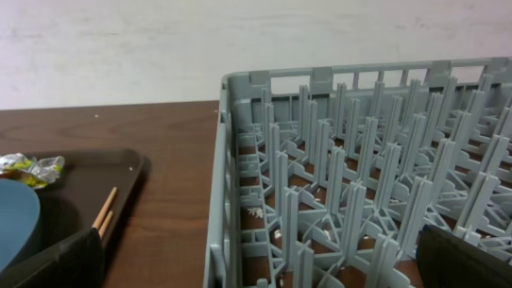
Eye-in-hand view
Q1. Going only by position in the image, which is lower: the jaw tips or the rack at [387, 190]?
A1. The jaw tips.

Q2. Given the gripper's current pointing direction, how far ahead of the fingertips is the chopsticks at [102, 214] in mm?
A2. About 199 mm.

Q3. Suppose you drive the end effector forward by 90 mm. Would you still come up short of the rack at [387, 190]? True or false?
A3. True.

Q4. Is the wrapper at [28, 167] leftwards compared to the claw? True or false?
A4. True.

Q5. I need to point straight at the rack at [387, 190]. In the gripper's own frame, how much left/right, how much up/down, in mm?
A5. Right: 124 mm; down: 99 mm.

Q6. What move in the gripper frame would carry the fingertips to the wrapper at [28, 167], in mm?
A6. Left: 267 mm; down: 100 mm; forward: 228 mm.

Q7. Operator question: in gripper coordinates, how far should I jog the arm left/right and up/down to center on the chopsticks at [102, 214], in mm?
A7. Left: 177 mm; down: 143 mm.

